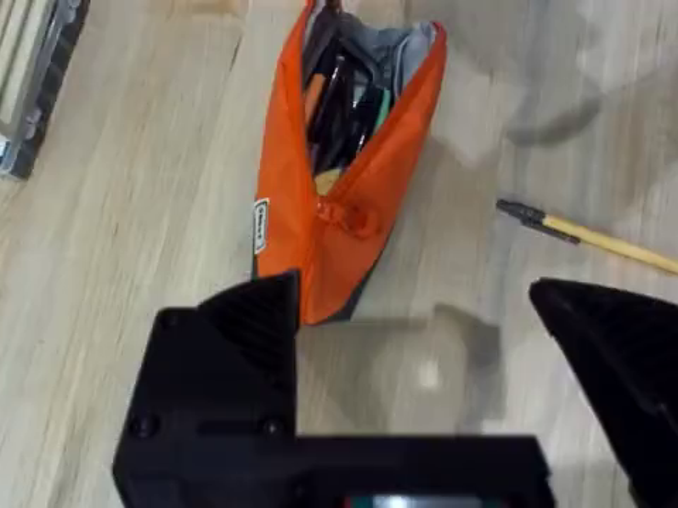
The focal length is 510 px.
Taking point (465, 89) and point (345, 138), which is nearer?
point (345, 138)

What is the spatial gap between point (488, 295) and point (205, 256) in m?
0.22

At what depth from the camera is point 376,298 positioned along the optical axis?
393 millimetres

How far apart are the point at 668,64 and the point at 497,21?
14.0cm

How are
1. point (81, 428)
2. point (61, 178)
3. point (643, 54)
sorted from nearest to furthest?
point (81, 428), point (61, 178), point (643, 54)

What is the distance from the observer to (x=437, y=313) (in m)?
0.39

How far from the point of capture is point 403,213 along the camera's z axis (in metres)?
0.41

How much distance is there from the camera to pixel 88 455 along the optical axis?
36.5 centimetres

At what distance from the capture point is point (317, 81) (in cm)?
38.5

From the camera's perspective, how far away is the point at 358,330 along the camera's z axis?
0.39 meters

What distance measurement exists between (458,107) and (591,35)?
0.420ft

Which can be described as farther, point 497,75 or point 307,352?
point 497,75

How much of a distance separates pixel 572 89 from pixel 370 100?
16.9 cm

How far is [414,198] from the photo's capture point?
0.41 m

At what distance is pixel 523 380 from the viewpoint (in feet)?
1.26

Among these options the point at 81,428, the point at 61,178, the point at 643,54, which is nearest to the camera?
the point at 81,428

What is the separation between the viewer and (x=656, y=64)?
0.44 m

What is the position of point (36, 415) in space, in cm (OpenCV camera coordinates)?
(-22.7, 12.1, 36.9)

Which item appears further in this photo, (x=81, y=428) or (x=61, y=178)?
(x=61, y=178)

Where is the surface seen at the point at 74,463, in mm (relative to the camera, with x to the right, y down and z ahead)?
(-195, 154, 363)

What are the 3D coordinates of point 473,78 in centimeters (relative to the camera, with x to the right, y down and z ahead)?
(11.0, -14.4, 43.3)

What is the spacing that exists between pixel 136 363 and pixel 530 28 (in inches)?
16.46

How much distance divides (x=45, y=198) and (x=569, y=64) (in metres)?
0.44
